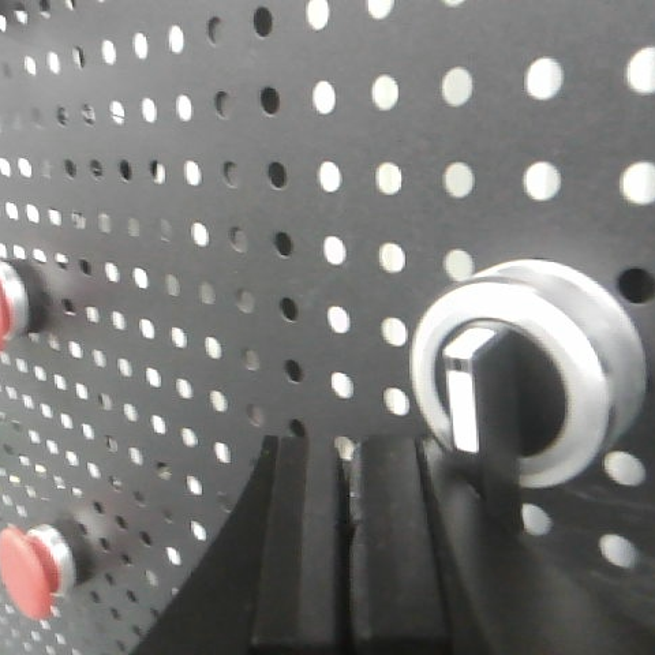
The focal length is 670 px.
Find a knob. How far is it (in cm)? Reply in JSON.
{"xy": [572, 328], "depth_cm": 10.9}
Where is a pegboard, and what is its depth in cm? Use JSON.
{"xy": [242, 187], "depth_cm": 16.8}
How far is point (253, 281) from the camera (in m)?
0.17
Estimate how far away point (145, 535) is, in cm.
25.2
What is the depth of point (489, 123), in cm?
12.2
